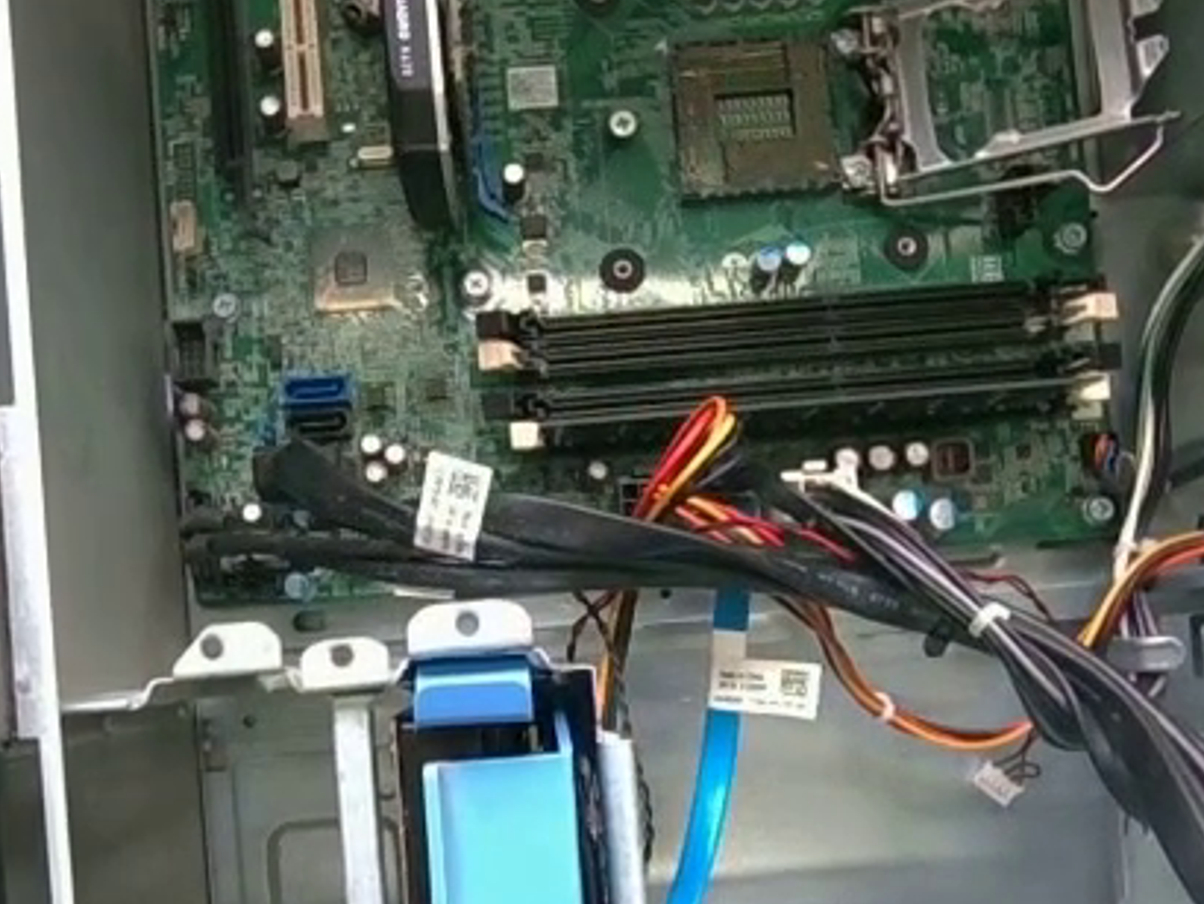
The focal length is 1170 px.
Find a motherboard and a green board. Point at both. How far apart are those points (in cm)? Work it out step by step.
Motherboard: at (512, 168), depth ~ 29.7 cm
Green board: at (556, 51), depth ~ 30.9 cm
Difference in the image plane ~ 3.8 cm
Depth difference = 30.9 - 29.7 = 1.2 cm
Total distance = sqrt(difference in the image plane**2 + depth difference**2) = sqrt(3.8**2 + 1.2**2) = 4.0 cm
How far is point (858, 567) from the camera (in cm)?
25.1
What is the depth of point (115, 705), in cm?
16.5
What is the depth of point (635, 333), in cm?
29.9
